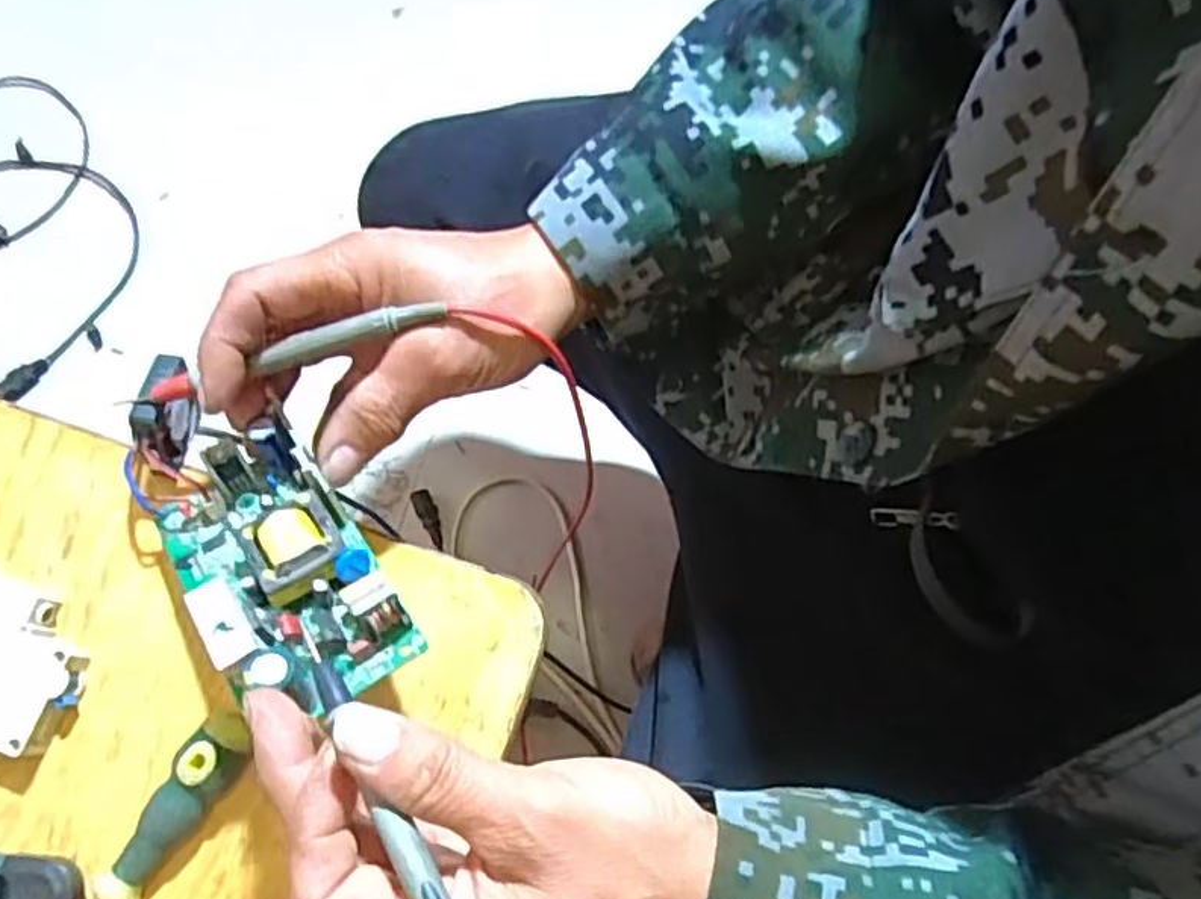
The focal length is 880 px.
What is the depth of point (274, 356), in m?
0.34
